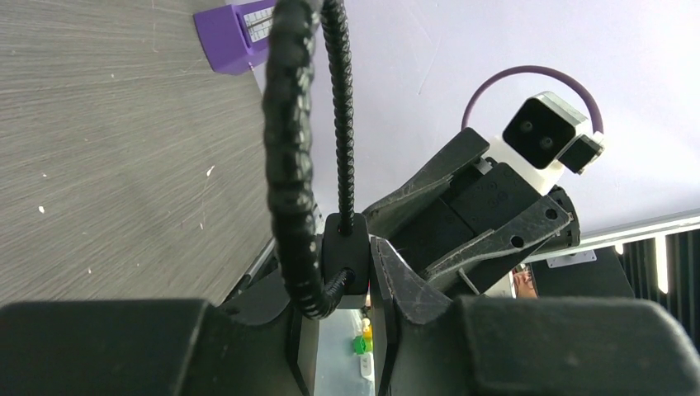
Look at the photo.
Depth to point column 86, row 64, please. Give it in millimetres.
about 352 mm
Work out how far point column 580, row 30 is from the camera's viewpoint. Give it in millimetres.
about 671 mm
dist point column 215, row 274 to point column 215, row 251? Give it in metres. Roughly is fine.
about 0.03 m
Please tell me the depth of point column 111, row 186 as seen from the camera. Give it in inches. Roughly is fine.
about 14 in
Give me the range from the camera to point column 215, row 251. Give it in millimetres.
about 470 mm
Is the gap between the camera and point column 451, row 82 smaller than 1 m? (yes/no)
yes
